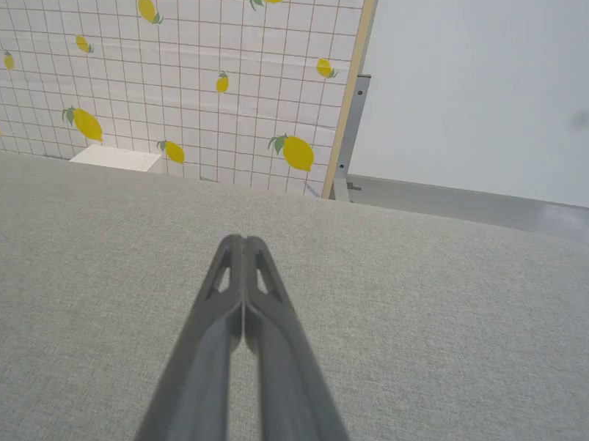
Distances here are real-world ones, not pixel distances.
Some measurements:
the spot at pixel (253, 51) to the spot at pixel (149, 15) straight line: 10.0 inches
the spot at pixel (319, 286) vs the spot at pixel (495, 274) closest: the spot at pixel (319, 286)
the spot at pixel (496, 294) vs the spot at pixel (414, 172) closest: the spot at pixel (496, 294)
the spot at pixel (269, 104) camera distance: 34.0 inches
